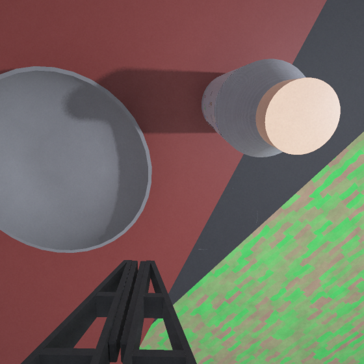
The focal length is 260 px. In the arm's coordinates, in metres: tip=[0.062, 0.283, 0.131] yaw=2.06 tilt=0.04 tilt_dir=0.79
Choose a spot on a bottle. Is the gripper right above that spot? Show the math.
Bottle: pixel (279, 113)
Spot straight below the gripper: (162, 158)
Gap right in the image: about 0.053 m
Gap up in the image: about 0.055 m
Image right, in the arm's axes = (cos(yaw), sin(yaw)) = (cos(2.06), sin(2.06)) = (-0.470, 0.883)
Image up, in the arm's axes = (-sin(yaw), cos(yaw)) = (-0.883, -0.470)
Move = gap right * image right + gap up * image up = 0.053 * (-0.470, 0.883) + 0.055 * (-0.883, -0.470) = (-0.073, 0.021) m
Goal = tip + move = (0.062, 0.283) + (-0.073, 0.021) = (-0.011, 0.304) m
Distance to move = sqrt((-0.073)^2 + 0.021^2) = 0.076 m
Lined up (within 0.02 m)? 0.076 >= 0.02, so no
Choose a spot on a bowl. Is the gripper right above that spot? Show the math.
Bowl: pixel (68, 161)
Spot straight below the gripper: (162, 158)
Gap right in the image: about -0.091 m
Gap up in the image: about -0.005 m
Image right, in the arm's axes = (cos(yaw), sin(yaw)) = (cos(2.06), sin(2.06)) = (-0.470, 0.883)
Image up, in the arm's axes = (-sin(yaw), cos(yaw)) = (-0.883, -0.470)
Move = gap right * image right + gap up * image up = -0.091 * (-0.470, 0.883) + (-0.005) * (-0.883, -0.470) = (0.047, -0.078) m
Goal = tip + move = (0.062, 0.283) + (0.047, -0.078) = (0.109, 0.205) m
Distance to move = sqrt(0.047^2 + (-0.078)^2) = 0.091 m
Lined up (within 0.02 m)? 0.091 >= 0.02, so no
